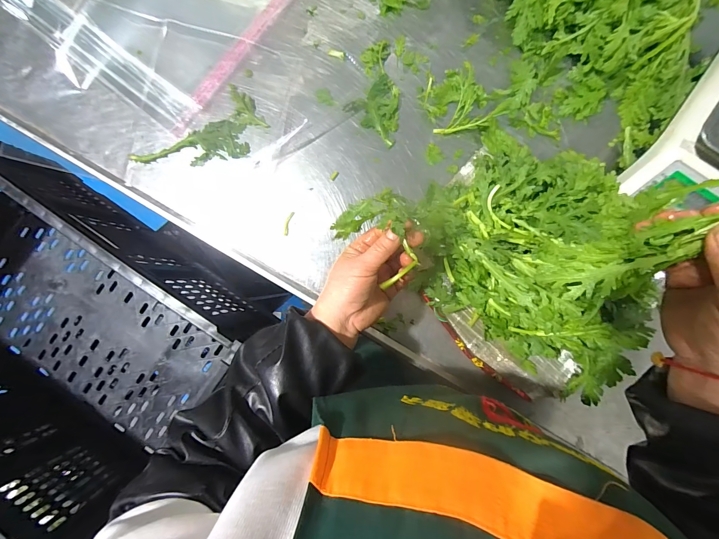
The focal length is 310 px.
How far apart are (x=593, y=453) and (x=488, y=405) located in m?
0.270

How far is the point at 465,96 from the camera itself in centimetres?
41.8

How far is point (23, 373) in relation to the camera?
0.604 meters

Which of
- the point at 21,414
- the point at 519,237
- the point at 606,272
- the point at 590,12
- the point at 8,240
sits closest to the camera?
the point at 606,272

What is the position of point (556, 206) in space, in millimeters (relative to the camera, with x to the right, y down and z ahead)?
(218, -70, 342)

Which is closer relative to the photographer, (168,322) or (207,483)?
(207,483)

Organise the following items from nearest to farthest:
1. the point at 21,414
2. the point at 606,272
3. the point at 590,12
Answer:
the point at 606,272 → the point at 590,12 → the point at 21,414

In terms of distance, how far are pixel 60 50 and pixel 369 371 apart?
0.677 m

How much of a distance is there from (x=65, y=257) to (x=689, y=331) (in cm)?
93.9

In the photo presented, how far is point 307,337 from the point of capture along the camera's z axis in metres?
0.292

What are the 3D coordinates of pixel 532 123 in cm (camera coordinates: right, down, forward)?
(23.5, -19.9, 42.0)

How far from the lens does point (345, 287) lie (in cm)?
30.3

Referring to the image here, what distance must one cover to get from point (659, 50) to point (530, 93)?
17.0cm

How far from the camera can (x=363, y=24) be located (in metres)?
0.436

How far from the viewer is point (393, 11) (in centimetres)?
43.7

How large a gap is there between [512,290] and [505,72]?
30.9 cm

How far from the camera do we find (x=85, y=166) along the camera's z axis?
43.1cm

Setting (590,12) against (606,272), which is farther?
(590,12)

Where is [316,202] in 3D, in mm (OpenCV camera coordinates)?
(-61, -94, 435)

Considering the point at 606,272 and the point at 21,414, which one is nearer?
the point at 606,272

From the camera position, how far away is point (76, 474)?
20.73 inches

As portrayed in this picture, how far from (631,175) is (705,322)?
0.839ft

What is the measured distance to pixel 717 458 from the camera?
205 millimetres
